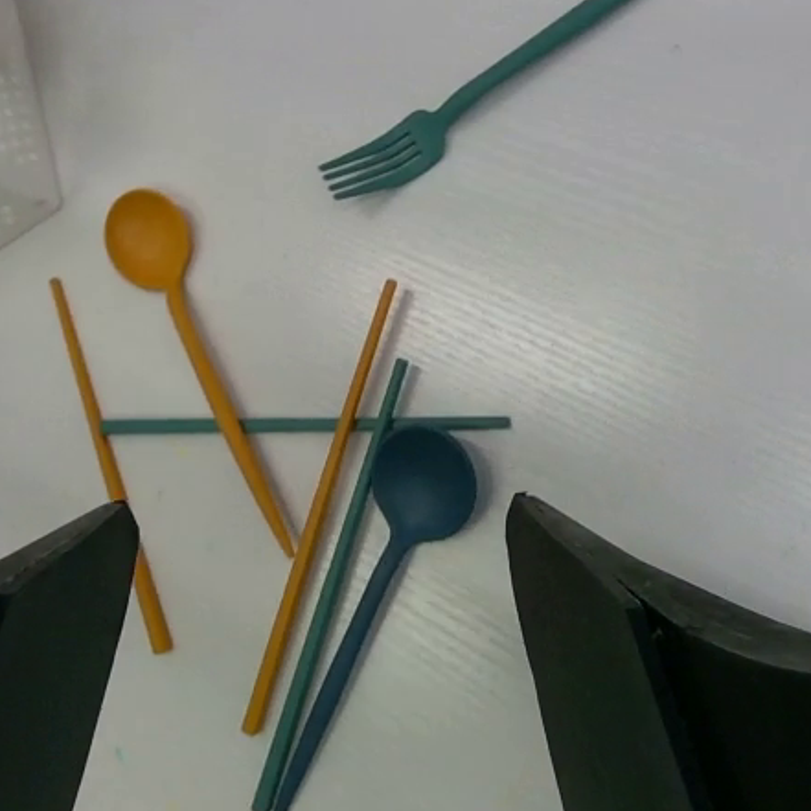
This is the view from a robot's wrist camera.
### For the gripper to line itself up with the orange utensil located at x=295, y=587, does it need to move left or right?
left

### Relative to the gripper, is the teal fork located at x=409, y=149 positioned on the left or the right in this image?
right

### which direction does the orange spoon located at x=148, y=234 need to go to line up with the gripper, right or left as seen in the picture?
right

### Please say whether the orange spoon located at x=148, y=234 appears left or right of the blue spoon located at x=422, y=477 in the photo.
left

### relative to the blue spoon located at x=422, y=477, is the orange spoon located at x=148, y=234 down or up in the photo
up

